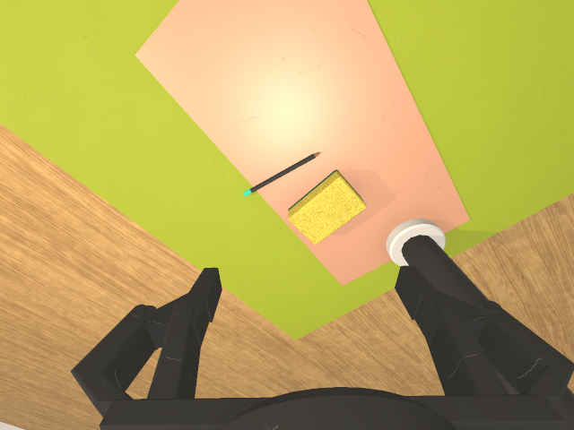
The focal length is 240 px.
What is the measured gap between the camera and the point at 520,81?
295 mm

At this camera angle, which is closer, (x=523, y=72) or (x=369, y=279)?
(x=523, y=72)

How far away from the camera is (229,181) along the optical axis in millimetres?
363

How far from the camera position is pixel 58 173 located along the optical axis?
1.25 m

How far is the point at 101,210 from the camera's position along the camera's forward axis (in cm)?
135.2

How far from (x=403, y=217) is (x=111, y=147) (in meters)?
0.45

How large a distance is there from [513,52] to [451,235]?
0.26 meters

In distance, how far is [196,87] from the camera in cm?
30.1

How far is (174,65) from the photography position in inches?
11.42

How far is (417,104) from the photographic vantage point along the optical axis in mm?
309

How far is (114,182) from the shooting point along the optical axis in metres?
0.37

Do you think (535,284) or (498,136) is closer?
(498,136)

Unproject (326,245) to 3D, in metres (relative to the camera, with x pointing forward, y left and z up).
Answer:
(0.415, -0.070, -0.052)

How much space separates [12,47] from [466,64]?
54.6 centimetres

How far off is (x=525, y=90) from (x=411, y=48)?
16.0 centimetres

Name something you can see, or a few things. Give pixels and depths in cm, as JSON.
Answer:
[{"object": "sponge", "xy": [326, 208], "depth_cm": 34.1}, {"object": "pencil", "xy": [282, 173], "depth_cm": 34.7}]

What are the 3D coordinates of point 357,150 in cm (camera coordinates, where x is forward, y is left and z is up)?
(33.6, -9.9, 9.2)

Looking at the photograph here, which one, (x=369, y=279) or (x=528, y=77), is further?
(x=369, y=279)
